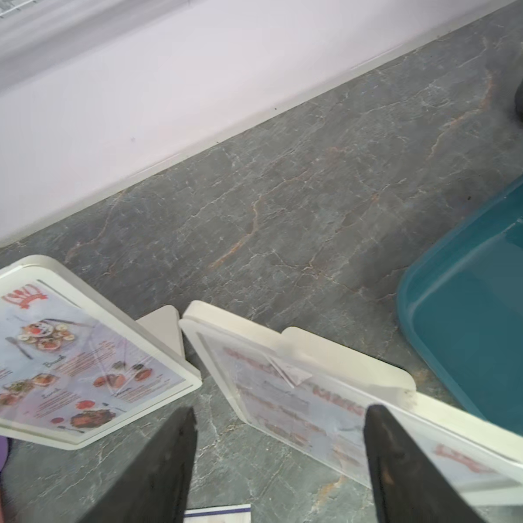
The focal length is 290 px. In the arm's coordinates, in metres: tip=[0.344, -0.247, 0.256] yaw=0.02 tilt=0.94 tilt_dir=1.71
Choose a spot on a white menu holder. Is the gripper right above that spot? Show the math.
White menu holder: at (300, 385)
Spot straight below the gripper: (301, 419)
Gap right in the image ≈ 0.005 m
Gap up in the image ≈ 0.015 m
Image right, in the arm's axes = (cos(yaw), sin(yaw)) = (cos(0.02), sin(0.02)) = (1.000, 0.020)
Image up, in the arm's axes = (-sin(yaw), cos(yaw)) = (-0.020, 1.000)
Move = gap right × image right + gap up × image up = 0.005 × (1.000, 0.020) + 0.015 × (-0.020, 1.000) = (0.005, 0.015) m
Goal = tip + move = (0.344, -0.247) + (0.005, 0.015) = (0.349, -0.232) m
Distance to move = √(0.005² + 0.015²) = 0.016 m
Lined up (within 0.02 m)? 0.016 < 0.02, so yes
